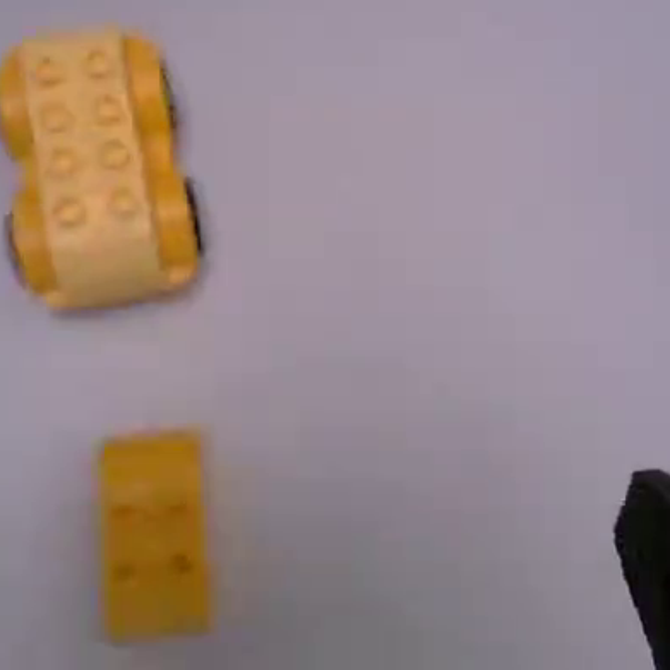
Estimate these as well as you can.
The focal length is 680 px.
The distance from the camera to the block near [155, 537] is 8.2 in.
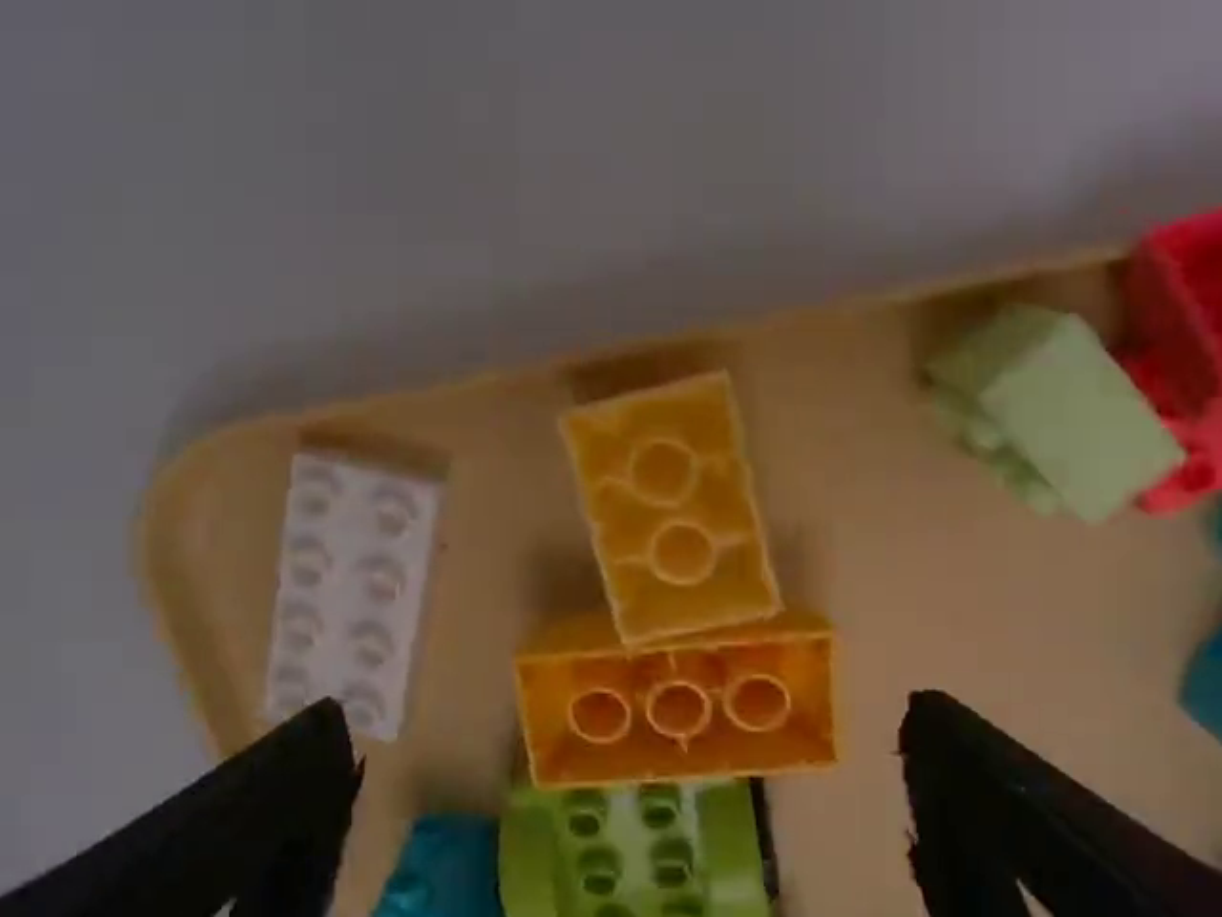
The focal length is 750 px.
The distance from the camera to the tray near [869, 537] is 6.5 in.
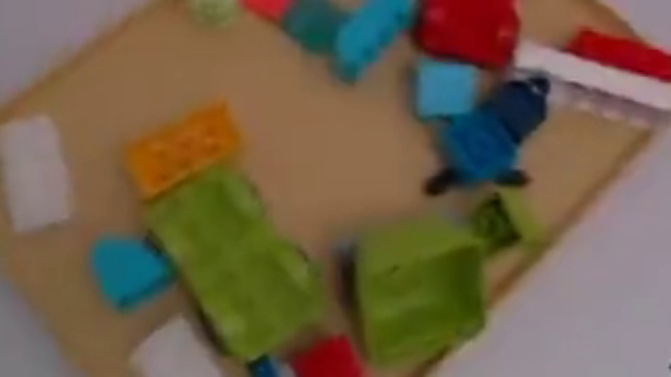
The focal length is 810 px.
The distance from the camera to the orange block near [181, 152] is 17.5 in.
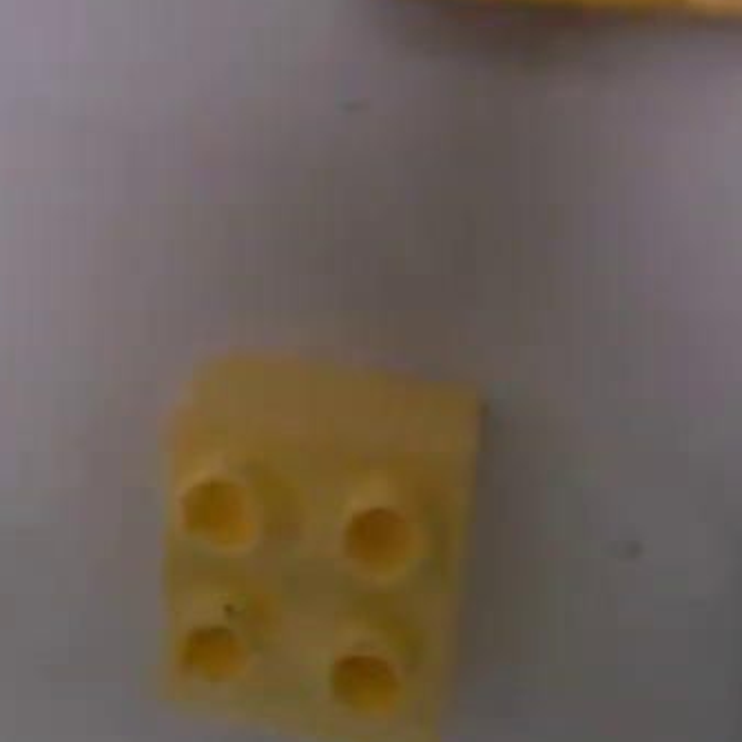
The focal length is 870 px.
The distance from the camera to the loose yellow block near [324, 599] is 3.5 in.
